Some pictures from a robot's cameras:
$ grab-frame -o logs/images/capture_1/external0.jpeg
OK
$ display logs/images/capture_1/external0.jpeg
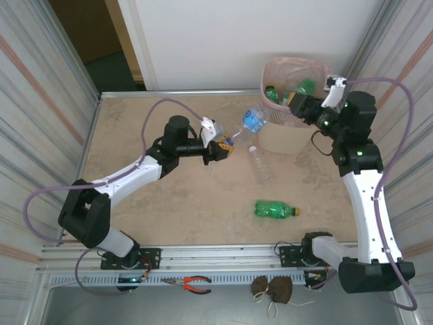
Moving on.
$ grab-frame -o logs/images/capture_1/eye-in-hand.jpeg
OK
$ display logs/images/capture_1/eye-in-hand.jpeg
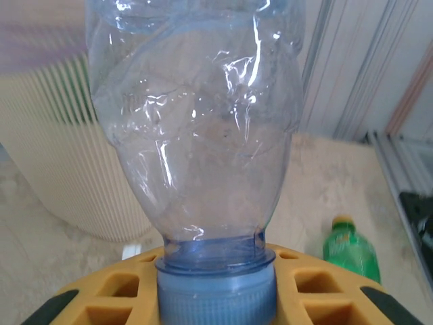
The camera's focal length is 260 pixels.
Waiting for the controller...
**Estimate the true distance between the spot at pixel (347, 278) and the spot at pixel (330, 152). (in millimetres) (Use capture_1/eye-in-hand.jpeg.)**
546

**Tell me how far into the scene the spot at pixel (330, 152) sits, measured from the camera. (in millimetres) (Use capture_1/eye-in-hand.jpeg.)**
563

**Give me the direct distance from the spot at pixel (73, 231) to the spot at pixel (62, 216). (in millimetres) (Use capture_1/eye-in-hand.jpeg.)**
27

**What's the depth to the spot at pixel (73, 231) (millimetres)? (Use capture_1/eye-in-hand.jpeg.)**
375

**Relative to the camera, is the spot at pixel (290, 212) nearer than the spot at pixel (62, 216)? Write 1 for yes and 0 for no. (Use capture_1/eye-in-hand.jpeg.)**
0

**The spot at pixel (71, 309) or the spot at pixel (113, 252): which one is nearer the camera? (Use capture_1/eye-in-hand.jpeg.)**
spot at pixel (71, 309)

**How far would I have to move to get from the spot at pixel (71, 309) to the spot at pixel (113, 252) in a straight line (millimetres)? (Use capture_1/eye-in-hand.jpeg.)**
331

